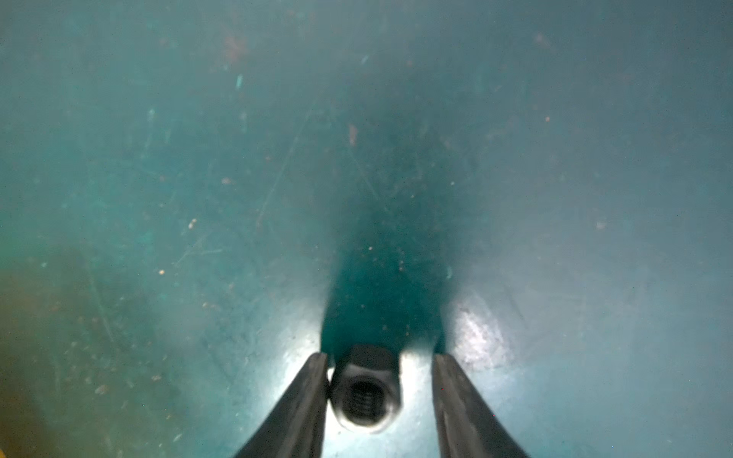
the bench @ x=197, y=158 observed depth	9 centimeters.
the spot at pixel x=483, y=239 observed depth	9 centimeters.
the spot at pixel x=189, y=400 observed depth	11 centimeters.
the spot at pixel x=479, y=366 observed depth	10 centimeters.
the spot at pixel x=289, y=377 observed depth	10 centimeters.
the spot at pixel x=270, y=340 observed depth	10 centimeters.
